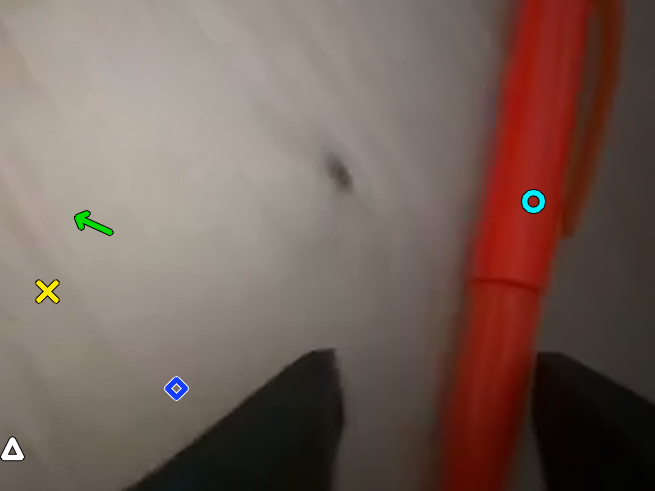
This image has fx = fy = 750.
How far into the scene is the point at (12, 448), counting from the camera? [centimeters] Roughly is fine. 8 centimetres
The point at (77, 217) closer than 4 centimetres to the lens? no
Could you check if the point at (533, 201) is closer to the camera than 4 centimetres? no
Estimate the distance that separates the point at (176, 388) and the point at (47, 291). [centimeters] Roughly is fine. 2 centimetres
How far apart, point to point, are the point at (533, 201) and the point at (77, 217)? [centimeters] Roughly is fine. 6 centimetres
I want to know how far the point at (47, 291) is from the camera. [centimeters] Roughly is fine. 9 centimetres
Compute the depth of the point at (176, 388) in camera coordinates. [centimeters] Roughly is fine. 9 centimetres
